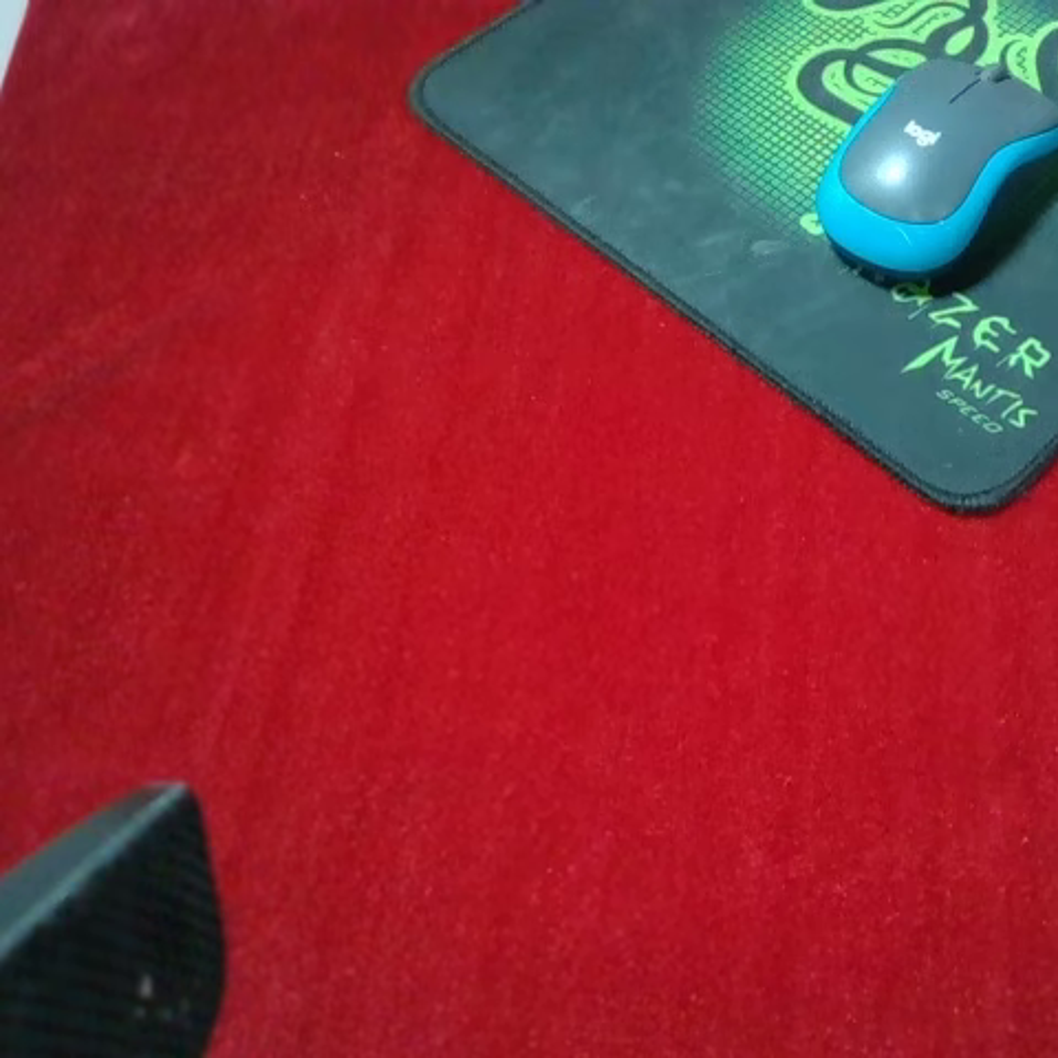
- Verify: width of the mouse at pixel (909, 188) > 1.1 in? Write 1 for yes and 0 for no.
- 1
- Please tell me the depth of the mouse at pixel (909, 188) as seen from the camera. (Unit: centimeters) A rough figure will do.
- 42 cm
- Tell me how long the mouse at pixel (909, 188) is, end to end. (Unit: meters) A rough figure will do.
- 0.08 m
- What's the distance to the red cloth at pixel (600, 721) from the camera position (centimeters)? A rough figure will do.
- 37 cm
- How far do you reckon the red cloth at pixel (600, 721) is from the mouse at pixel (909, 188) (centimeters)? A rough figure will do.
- 19 cm
